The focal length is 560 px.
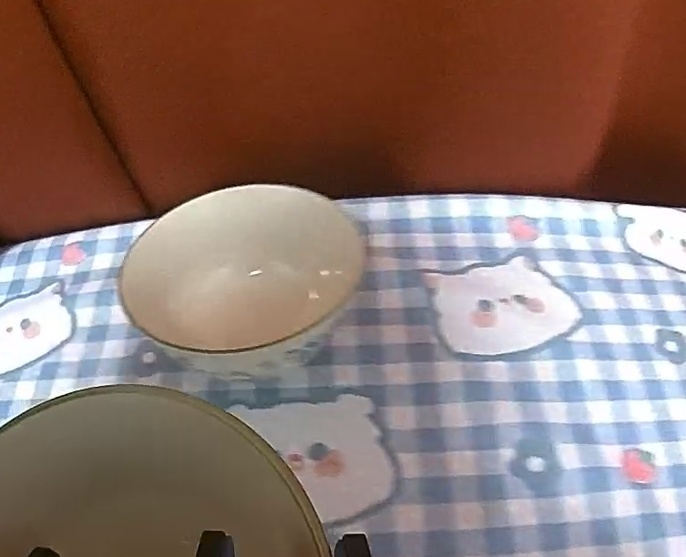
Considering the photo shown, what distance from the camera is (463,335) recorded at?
33.4cm

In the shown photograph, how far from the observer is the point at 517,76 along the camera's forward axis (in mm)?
353

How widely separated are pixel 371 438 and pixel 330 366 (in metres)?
0.052

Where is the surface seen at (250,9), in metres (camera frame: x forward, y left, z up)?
(0.309, 0.050, 0.166)

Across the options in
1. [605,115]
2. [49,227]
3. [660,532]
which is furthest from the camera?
[49,227]

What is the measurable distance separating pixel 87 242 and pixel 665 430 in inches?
16.64

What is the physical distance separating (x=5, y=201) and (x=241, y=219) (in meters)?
0.205

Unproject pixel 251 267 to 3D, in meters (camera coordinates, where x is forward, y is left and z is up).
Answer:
(0.329, 0.053, 0.007)

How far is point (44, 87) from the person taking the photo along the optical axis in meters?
0.313

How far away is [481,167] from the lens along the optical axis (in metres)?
0.413

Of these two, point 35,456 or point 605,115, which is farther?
point 605,115

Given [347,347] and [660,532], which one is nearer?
[660,532]

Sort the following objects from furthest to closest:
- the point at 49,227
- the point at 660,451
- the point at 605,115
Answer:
the point at 49,227
the point at 605,115
the point at 660,451

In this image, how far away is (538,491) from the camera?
10.28 inches

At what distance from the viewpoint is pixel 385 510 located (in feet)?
0.844

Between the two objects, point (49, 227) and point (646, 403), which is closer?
point (646, 403)

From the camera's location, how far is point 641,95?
0.356m

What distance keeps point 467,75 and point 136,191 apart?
9.96 inches

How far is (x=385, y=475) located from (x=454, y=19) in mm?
273

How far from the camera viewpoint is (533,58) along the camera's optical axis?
1.122ft

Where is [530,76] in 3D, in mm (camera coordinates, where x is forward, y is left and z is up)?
(354, -128, 143)

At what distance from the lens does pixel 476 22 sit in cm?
32.3
